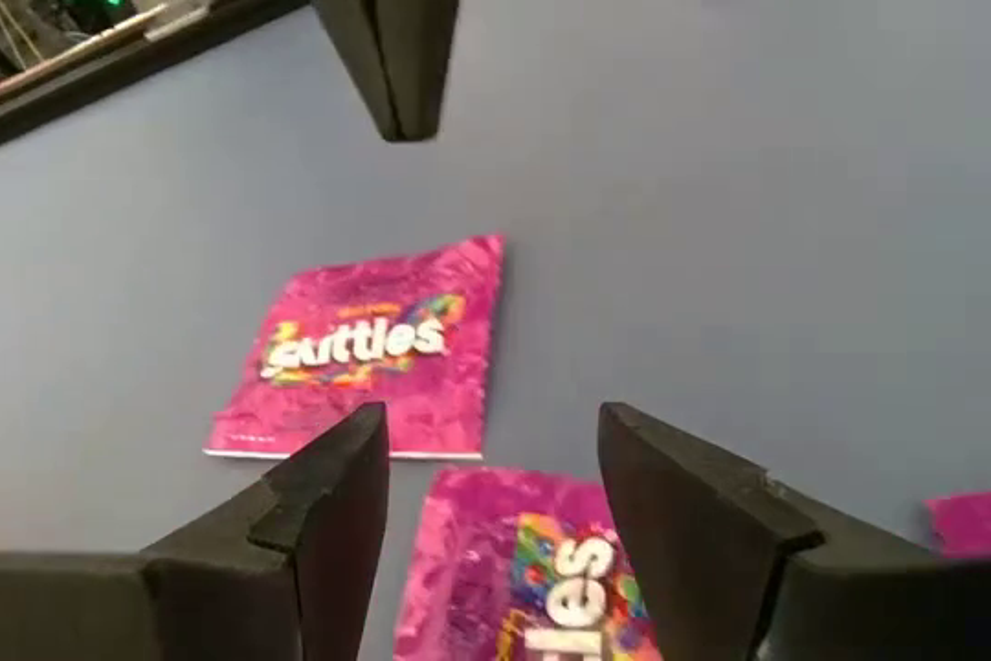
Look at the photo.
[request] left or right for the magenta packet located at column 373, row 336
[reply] Left
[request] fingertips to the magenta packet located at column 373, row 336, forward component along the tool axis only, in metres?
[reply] 0.067 metres
